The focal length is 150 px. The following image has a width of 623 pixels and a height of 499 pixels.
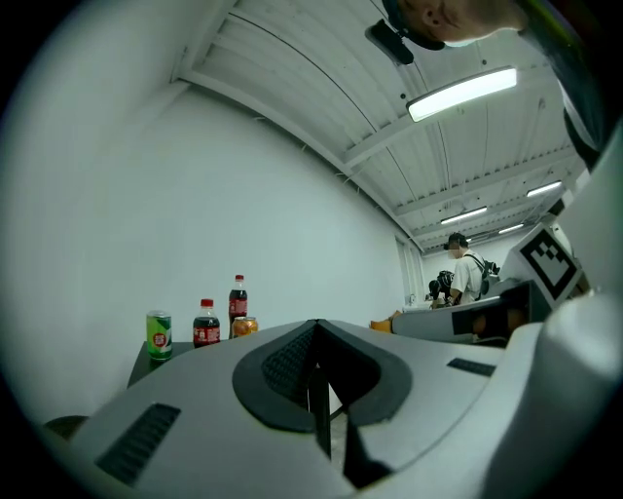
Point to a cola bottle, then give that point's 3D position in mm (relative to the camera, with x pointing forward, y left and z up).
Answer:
(205, 326), at (252, 222, -164)

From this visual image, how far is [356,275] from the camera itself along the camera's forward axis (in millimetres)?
1504

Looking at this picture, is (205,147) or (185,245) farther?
(205,147)

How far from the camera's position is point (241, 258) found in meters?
0.769

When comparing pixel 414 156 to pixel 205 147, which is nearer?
pixel 205 147

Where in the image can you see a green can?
[160,334]

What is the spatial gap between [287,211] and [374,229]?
152.8 centimetres

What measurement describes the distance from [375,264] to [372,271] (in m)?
0.147

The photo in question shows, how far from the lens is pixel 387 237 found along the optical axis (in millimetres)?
2465

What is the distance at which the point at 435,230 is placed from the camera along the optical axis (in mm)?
3047

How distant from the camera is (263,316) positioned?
2.521ft

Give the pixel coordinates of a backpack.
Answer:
(488,274)

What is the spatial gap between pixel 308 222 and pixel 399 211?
7.537 feet

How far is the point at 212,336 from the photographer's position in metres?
0.253

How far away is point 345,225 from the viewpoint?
1.576m

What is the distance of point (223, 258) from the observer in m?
0.700

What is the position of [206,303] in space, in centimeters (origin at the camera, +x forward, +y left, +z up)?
(28.1, 23.5, -12.4)

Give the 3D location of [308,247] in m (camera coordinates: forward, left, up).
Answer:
(1.127, 0.020, 0.014)

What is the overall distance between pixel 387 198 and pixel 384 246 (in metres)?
0.898

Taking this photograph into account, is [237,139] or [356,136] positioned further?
[356,136]
